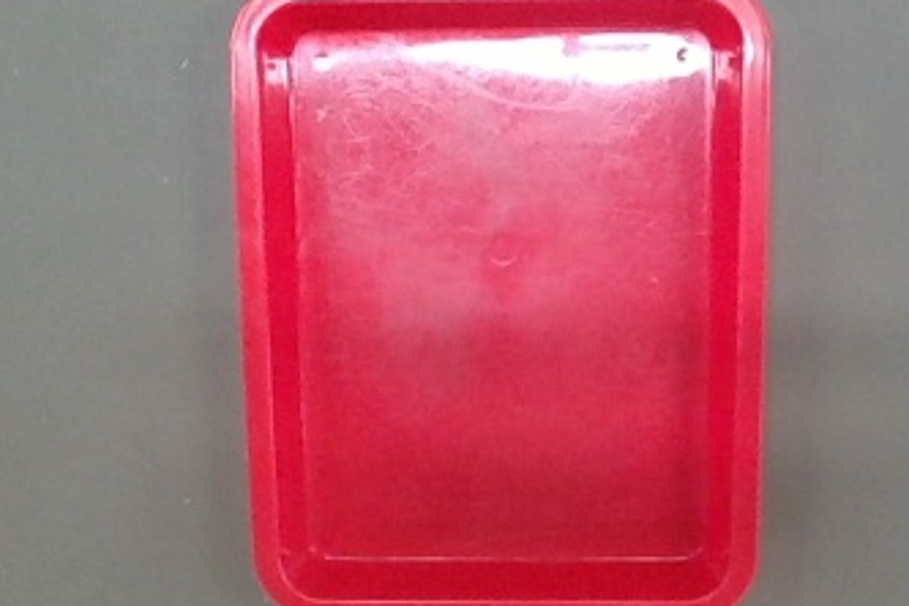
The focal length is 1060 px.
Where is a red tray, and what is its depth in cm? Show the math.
Location: (503, 173)
Opposite edges: (244, 297), (762, 297)
Size in pixels = 762 - 244 = 518 px
Actual size ≈ 26.3 cm
Depth = focal length × actual size / size in pixels = 1060 × 26.3 / 518 = 53.8 cm
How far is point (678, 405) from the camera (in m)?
0.567
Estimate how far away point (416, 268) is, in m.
0.560
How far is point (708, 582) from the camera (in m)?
0.558
